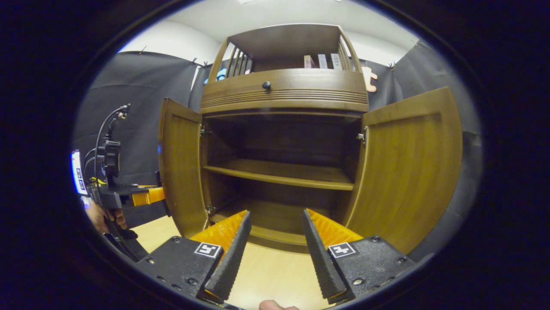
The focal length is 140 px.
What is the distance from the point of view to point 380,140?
8.67 inches

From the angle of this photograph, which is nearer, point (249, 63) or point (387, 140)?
point (387, 140)

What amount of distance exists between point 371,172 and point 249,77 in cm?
44.4

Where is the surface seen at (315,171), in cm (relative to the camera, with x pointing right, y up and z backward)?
(15.1, -5.8, -51.4)

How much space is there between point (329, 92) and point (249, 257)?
0.71m

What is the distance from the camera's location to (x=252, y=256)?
16.91 inches

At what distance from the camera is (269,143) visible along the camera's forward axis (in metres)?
0.71

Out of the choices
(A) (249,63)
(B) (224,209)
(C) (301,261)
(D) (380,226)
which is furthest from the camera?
(A) (249,63)

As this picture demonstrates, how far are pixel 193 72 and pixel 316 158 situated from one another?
4.427ft

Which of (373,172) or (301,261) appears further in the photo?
(301,261)

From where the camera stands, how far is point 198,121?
39.6 cm

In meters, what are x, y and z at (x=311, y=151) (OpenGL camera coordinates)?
(0.176, 0.039, -0.664)

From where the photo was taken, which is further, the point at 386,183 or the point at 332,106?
the point at 332,106

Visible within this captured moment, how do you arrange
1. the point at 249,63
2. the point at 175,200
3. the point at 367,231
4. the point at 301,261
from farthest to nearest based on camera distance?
the point at 249,63, the point at 301,261, the point at 175,200, the point at 367,231

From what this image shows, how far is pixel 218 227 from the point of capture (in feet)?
0.33

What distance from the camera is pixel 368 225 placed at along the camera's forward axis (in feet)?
0.70

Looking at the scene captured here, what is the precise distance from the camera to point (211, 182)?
0.52 m

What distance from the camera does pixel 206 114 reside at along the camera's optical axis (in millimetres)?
410

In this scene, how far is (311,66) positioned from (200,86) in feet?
3.01

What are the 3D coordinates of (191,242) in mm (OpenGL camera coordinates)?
(-57, -65, -63)

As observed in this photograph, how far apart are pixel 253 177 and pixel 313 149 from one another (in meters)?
0.36

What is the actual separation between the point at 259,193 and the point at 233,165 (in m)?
0.33

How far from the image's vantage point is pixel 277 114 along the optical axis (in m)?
0.38
